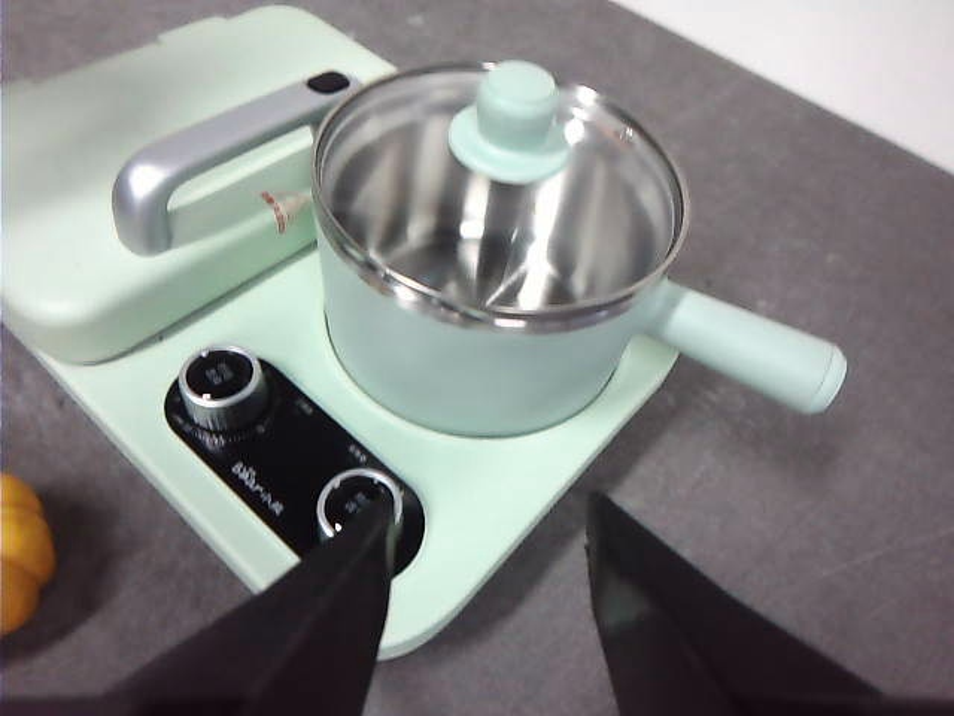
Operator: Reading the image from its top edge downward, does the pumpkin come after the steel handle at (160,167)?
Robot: yes
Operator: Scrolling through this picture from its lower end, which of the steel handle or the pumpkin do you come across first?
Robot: the pumpkin
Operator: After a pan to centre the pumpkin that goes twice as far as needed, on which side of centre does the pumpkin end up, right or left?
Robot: right
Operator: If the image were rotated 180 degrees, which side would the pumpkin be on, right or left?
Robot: right
